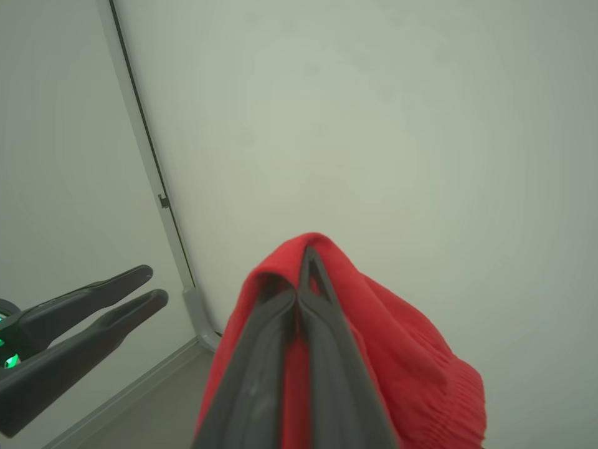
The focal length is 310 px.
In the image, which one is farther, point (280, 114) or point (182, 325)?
point (182, 325)

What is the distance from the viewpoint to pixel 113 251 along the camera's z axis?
727 mm

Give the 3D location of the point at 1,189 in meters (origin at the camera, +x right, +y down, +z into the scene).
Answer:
(-0.558, -0.065, 0.577)

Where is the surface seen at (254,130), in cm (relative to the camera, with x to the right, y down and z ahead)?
(-8.4, -17.9, 60.3)

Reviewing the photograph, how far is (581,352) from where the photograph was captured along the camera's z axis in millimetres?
359

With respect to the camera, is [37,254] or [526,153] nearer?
[526,153]

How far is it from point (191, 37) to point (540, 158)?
62.6 centimetres

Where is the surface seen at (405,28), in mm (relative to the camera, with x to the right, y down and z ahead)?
(130, -238, 379)

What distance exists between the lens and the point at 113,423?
0.729 meters

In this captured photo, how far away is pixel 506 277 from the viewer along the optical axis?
394mm

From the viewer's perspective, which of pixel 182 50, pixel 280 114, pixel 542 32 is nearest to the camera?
pixel 542 32

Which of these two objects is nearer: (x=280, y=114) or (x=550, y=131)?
(x=550, y=131)

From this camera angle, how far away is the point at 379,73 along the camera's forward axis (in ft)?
1.368

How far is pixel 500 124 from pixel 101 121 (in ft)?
2.510

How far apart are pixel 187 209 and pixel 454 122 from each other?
0.690 meters

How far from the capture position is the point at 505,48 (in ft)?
1.059

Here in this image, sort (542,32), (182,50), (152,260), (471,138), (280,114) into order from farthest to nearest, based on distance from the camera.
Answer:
(152,260) > (182,50) > (280,114) > (471,138) > (542,32)

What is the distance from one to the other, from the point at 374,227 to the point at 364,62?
0.240 meters

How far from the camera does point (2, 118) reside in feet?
1.881

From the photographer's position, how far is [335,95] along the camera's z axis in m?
0.470

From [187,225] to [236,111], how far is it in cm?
39.5

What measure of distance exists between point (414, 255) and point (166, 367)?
73.6 cm

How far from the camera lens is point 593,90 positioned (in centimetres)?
28.6
